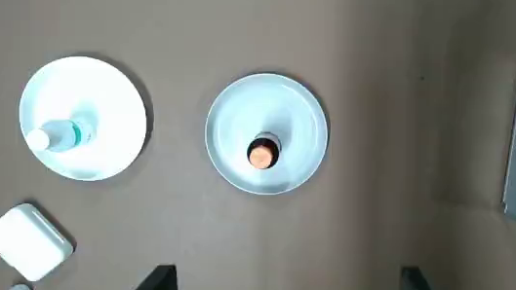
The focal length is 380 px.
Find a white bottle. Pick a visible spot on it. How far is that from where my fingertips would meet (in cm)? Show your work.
Where the fingertips would meet: at (290, 272), depth ≈ 15.6 cm
White bottle: at (65, 134), depth ≈ 51.4 cm
Forward = object depth - fingertip depth = 51.4 - 15.6 = 35.8 cm
Right of the fingertips ≈ -32.7 cm
Down from the fingertips ≈ -7.2 cm
Total distance = √(forward² + right² + down²) = √(35.8² + (-32.7)² + (-7.2)²) = 49.0 cm
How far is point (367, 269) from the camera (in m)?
0.631
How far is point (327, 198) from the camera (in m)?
0.609
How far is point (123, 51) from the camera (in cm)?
56.0
